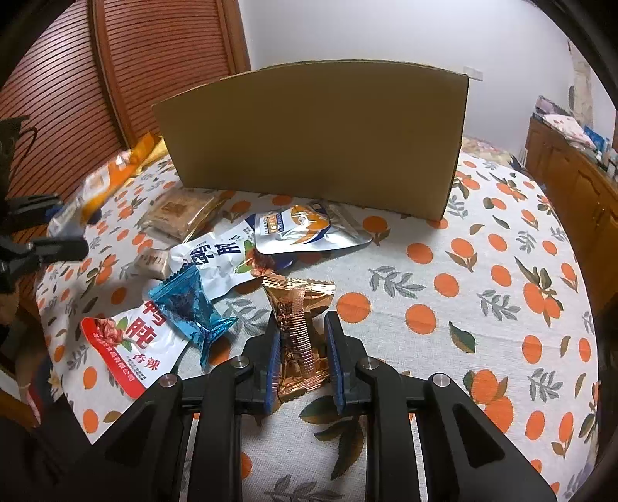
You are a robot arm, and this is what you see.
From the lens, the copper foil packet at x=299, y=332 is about 10.7 cm away.
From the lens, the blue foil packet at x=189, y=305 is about 12.7 cm away.
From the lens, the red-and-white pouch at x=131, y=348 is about 11.3 cm away.
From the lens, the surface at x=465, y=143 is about 95.1 cm away.
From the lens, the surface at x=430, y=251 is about 15.9 cm away.
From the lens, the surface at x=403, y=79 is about 10.8 cm away.
